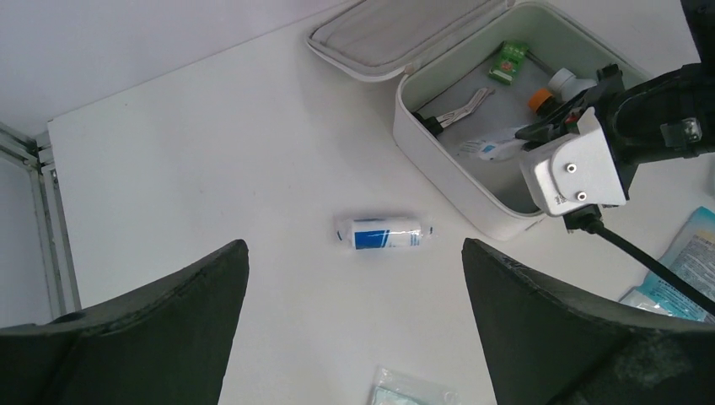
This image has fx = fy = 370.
What depth would a depth sensor at the camera report for the surface at [283, 234] (centimeters)?
=> Roughly 45.1 cm.
What depth would a depth sensor at the camera report for the surface at [331, 188] (centimeters)?
=> Roughly 47.1 cm.
What depth would a depth sensor at the camera report for the surface at [621, 224] (centimeters)?
=> Roughly 43.7 cm.
